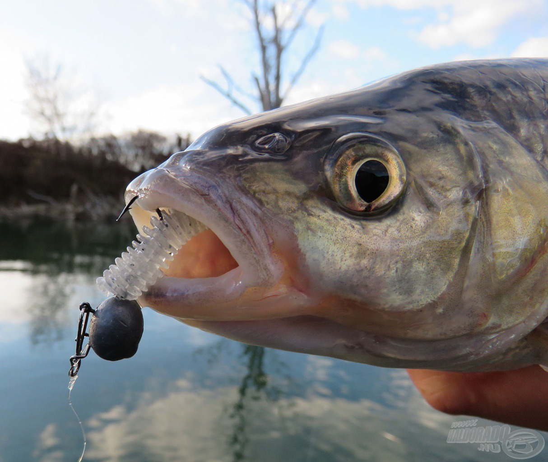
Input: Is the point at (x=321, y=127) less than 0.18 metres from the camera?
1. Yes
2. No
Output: 1.
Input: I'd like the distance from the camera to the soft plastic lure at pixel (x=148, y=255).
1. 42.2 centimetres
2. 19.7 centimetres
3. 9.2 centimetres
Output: 3.
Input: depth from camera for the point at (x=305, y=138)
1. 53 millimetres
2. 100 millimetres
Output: 2.
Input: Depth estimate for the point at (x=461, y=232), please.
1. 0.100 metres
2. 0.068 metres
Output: 1.
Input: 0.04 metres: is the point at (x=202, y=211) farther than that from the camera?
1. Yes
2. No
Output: 1.
